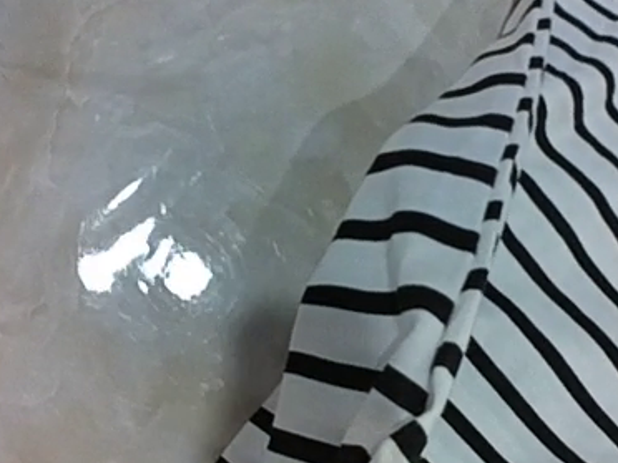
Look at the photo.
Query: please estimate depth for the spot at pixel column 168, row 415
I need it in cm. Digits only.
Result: 15.6
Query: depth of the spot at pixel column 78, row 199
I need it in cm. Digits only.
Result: 16.3
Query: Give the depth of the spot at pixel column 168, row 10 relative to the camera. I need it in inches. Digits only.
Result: 6.9
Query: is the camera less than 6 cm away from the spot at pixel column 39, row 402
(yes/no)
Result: No.
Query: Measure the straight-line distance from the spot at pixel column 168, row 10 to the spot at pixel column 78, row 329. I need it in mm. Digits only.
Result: 106
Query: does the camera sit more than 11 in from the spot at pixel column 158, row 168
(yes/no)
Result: No.
